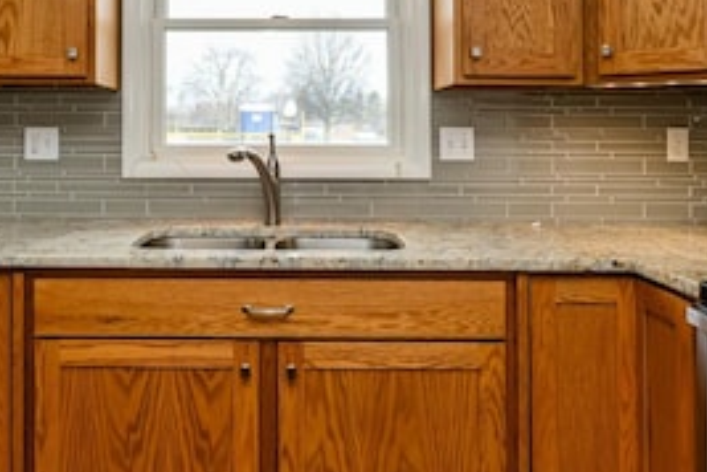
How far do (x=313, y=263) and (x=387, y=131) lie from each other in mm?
922

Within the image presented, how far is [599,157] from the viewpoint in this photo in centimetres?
270

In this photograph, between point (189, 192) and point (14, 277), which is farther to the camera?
point (189, 192)

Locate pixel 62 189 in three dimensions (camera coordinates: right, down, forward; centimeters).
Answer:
(-97, -15, 252)

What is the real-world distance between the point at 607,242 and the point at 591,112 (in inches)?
23.2

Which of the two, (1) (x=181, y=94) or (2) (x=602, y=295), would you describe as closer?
(2) (x=602, y=295)

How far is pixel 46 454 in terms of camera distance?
191 centimetres

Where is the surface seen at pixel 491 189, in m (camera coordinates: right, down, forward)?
(0.43, -0.16, 2.69)

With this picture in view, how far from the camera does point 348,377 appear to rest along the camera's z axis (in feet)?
6.47

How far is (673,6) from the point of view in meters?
2.19

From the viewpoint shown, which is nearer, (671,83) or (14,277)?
(14,277)

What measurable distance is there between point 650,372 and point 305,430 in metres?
0.80

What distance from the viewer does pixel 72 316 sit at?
6.19 feet

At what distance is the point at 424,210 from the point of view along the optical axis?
2.68 meters

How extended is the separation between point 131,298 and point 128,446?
1.17 ft

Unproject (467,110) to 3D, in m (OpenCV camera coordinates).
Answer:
(0.36, -0.42, 2.66)

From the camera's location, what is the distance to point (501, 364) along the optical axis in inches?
79.6

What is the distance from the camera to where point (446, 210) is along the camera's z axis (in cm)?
269

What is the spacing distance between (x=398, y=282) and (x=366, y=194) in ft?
2.37

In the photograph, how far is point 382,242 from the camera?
2.43 metres

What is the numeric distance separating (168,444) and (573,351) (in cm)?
99
